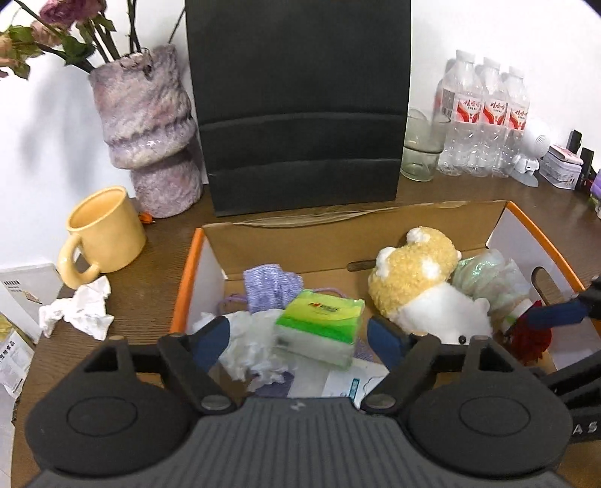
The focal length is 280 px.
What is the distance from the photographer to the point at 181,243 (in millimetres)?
340

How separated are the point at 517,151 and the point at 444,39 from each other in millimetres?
272

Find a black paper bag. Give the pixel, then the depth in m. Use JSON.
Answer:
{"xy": [301, 105], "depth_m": 0.296}

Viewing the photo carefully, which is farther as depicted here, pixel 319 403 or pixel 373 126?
pixel 373 126

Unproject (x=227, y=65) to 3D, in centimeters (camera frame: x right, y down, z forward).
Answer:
(-7.9, -20.6, 25.3)

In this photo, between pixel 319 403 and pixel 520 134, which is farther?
pixel 520 134

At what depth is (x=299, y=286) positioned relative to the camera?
0.787 feet

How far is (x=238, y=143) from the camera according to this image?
31.6cm

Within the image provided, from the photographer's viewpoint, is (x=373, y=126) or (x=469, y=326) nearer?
(x=469, y=326)

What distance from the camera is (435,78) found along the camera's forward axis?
368 millimetres

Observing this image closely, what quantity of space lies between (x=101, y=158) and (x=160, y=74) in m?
0.258

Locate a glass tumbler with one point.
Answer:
[421, 150]

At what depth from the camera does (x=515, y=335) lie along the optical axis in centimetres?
18.0

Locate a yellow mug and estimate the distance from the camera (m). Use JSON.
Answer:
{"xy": [103, 231], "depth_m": 0.271}

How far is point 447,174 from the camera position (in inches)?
17.52

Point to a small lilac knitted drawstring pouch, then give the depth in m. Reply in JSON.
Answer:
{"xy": [271, 287], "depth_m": 0.224}

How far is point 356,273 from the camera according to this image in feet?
0.929

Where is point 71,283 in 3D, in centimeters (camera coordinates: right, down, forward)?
(-26.5, 3.7, 24.6)

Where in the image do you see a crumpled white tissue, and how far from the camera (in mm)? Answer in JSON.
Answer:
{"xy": [81, 312], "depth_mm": 238}

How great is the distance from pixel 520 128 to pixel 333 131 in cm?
38.5

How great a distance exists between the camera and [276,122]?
30.6cm

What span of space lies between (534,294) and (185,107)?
1.543 feet
